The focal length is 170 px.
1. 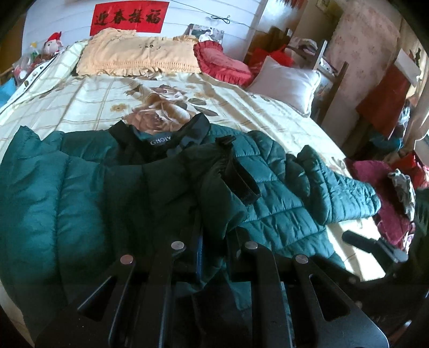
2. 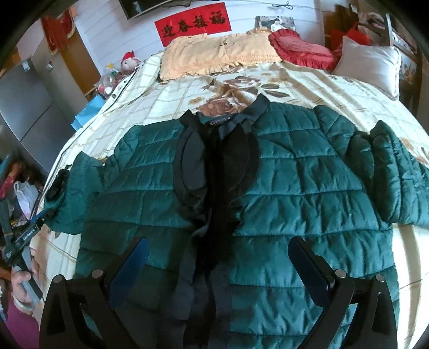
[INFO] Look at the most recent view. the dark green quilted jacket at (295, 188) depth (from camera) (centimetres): 17
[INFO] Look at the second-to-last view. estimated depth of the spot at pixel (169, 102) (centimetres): 35
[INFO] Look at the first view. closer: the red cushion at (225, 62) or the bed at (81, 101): bed
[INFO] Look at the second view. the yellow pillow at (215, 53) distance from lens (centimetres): 64
